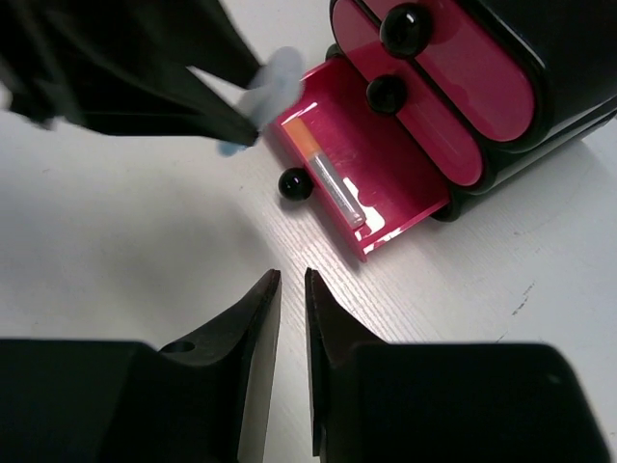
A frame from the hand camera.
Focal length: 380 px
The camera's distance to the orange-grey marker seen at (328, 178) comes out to 33.7 centimeters.
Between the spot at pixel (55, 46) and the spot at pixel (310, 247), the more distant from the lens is the spot at pixel (310, 247).
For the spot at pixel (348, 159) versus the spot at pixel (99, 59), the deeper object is the spot at pixel (348, 159).
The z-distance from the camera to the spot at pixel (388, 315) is 32.0 centimeters.
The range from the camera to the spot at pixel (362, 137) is 36.4 centimeters.
